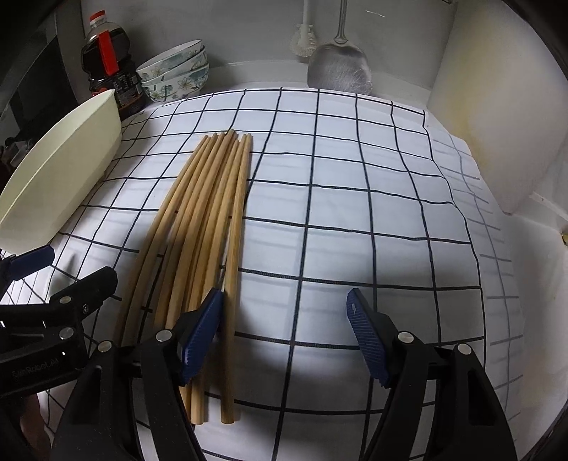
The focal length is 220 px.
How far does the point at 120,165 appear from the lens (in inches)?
7.69

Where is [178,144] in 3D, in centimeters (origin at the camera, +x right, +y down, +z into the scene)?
(-11.9, -10.9, 20.7)

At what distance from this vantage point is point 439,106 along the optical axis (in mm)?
258

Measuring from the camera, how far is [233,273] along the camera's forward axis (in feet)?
0.422

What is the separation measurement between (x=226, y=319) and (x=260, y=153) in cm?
14.8

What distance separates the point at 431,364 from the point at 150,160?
0.278m

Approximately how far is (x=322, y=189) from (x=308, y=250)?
2.15 inches

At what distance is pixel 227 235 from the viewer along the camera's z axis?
145 millimetres

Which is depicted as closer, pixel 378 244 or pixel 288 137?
pixel 378 244

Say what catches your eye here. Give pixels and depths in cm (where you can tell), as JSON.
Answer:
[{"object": "metal spatula", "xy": [337, 67], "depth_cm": 21.7}, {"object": "white brush", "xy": [304, 35]}, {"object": "pale cutting board", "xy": [497, 106]}, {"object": "kitchen bench", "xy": [533, 283]}]

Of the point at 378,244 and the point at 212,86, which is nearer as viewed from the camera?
the point at 378,244

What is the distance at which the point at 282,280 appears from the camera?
130mm

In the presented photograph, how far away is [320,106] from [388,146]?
92mm

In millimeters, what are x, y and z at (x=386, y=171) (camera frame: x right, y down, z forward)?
(93, -65, 178)

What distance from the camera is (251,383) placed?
0.320 ft

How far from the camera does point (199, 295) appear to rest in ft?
0.398

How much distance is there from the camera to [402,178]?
0.173m

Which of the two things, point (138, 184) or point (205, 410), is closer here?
point (205, 410)
